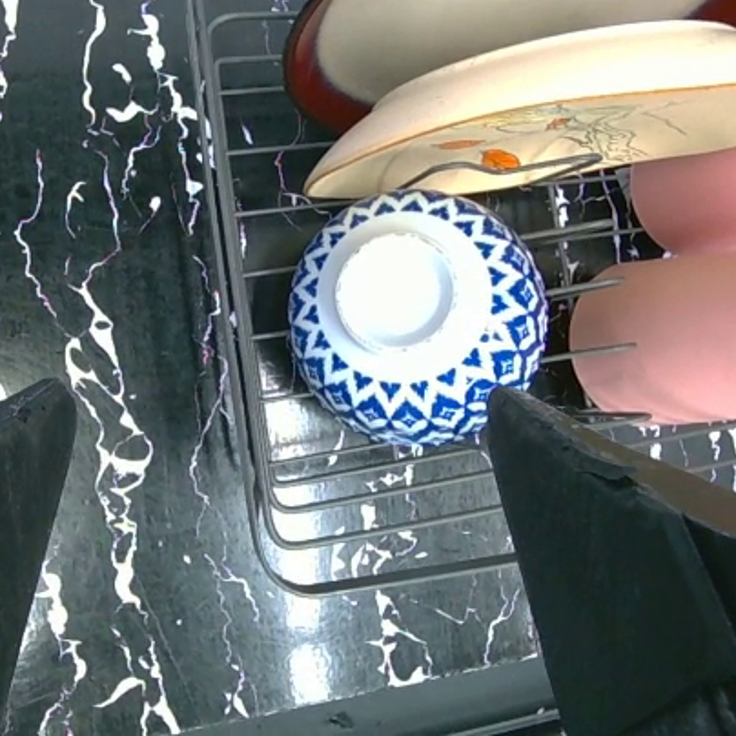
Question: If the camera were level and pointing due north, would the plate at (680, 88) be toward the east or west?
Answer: East

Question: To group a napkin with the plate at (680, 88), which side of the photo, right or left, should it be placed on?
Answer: Right

